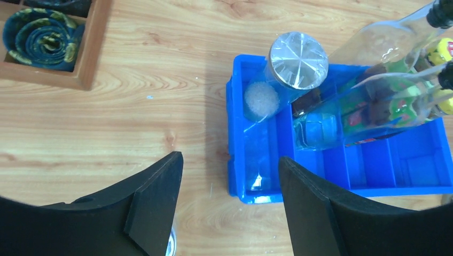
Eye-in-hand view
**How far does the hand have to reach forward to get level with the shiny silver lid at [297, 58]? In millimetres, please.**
136 mm

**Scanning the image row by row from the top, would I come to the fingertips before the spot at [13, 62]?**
no

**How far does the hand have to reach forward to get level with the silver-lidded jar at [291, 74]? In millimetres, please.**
120 mm

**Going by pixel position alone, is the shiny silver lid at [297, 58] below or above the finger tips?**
above

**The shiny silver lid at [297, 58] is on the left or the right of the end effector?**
right

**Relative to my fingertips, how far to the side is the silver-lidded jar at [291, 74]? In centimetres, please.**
right 6.3 cm

